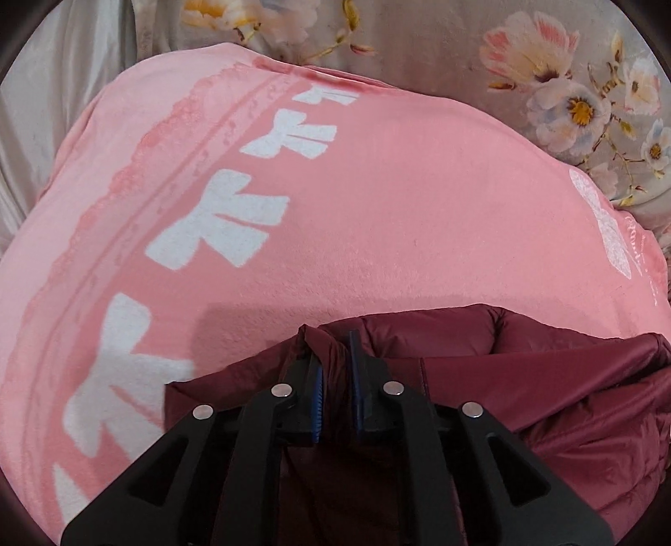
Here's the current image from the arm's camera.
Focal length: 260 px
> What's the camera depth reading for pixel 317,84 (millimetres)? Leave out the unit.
352
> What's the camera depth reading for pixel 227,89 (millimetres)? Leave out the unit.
271
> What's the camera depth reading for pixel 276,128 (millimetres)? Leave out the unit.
273
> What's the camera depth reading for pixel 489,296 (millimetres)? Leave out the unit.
181
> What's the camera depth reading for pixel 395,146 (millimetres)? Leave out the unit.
279
